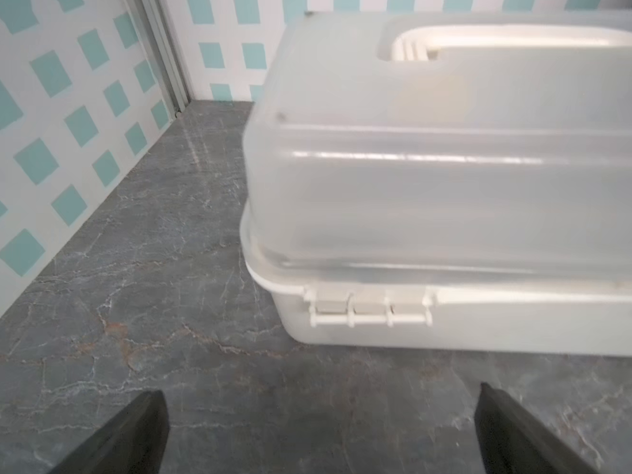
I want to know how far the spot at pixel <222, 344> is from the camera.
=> 0.202 metres
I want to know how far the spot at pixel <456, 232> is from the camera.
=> 0.113 metres
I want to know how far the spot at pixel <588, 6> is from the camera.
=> 0.328 metres
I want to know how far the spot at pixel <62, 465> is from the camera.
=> 0.067 metres
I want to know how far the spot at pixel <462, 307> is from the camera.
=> 0.142 metres
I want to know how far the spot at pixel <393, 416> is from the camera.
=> 0.171 metres
